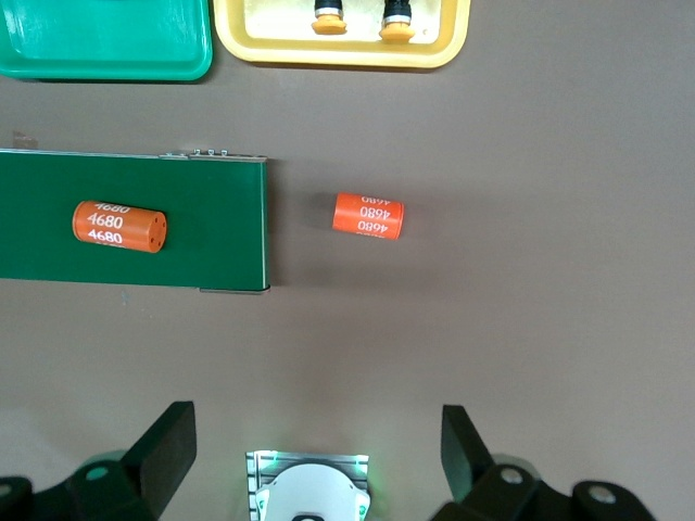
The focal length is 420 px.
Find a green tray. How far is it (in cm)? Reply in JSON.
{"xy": [211, 195], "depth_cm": 46.1}
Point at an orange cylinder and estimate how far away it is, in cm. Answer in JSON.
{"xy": [100, 223], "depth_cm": 44.7}
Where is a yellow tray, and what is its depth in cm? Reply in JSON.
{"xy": [272, 32], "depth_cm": 46.5}
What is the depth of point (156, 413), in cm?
65.1
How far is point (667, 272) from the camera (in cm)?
55.7
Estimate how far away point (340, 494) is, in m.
0.644
